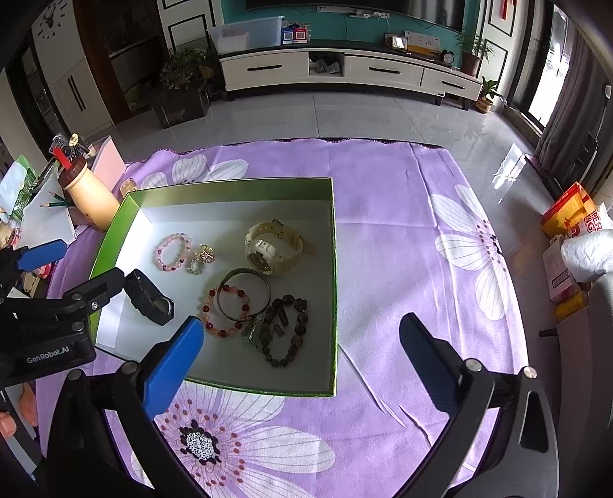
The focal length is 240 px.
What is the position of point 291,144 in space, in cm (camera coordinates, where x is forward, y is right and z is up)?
(39.5, -2.0, 18.8)

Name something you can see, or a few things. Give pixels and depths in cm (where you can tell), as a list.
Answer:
- red bead bracelet [222, 314]
- purple cloth [402, 245]: 27.9 cm

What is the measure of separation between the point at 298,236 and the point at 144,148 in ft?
5.480

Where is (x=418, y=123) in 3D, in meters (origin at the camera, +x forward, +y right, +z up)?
(1.258, 0.759, 0.825)

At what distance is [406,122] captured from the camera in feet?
4.129

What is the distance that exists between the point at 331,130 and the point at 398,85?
795 mm

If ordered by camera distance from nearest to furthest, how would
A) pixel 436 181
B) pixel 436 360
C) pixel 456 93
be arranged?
pixel 436 360 < pixel 436 181 < pixel 456 93

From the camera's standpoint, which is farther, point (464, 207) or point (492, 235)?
point (464, 207)

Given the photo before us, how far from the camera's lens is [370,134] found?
1.171 m

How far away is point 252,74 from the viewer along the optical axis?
1.282 metres

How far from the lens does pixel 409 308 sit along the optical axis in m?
0.238

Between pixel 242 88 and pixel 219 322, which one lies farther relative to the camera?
pixel 242 88

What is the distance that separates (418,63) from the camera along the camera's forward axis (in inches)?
44.69

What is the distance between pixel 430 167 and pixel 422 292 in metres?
0.243

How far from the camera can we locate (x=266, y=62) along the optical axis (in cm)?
120.5

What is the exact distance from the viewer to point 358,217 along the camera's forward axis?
0.305 metres

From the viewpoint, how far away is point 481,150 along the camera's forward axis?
1.153 metres

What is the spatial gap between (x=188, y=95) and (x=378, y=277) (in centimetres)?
165.9
